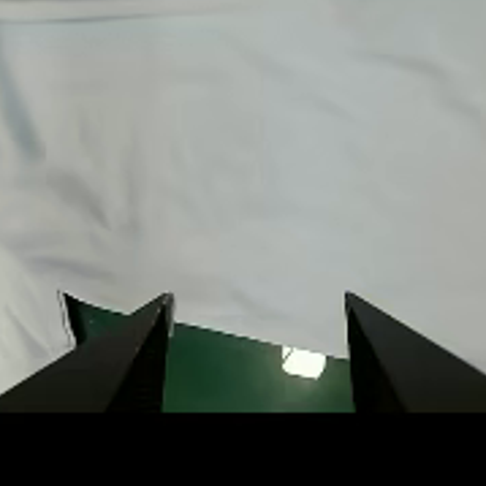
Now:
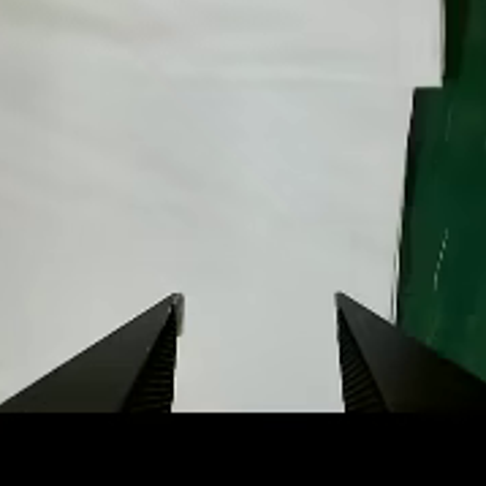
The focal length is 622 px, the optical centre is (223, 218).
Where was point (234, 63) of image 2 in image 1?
[393, 107]
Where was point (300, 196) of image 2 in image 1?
[448, 237]
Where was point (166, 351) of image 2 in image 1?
on the gripper
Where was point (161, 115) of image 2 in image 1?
[317, 151]
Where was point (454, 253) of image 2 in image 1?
out of view
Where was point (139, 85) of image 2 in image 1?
[299, 123]
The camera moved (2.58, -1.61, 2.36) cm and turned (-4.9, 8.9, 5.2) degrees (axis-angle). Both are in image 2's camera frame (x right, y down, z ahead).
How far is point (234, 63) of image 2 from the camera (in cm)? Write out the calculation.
In image 1: (393, 107)
Lens distortion: small
Corrected for the turn = (393, 107) rotated by (4.9, -8.9, -5.2) degrees = (282, 45)
Parallax in x = 282 − 234 = 48 px
Pixels from centre = 282 − 223 = 59 px
Depth = (focal length × move right − pixels from centre × move ahead) ÷ parallax = (622 × 2.58 − 59 × 2.36) ÷ 48 = (1604.76 − 139.24) ÷ 48 = 1465.52 ÷ 48 = 30.5 cm
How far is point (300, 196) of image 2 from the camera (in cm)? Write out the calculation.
In image 1: (448, 237)
Lens distortion: small
Corrected for the turn = (448, 237) rotated by (4.9, -8.9, -5.2) degrees = (343, 169)
Parallax in x = 343 − 300 = 43 px
Pixels from centre = 343 − 223 = 120 px
Depth = (focal length × move right − pixels from centre × move ahead) ÷ parallax = (622 × 2.58 − 120 × 2.36) ÷ 43 = (1604.76 − 283.2) ÷ 43 = 1321.56 ÷ 43 = 30.7 cm
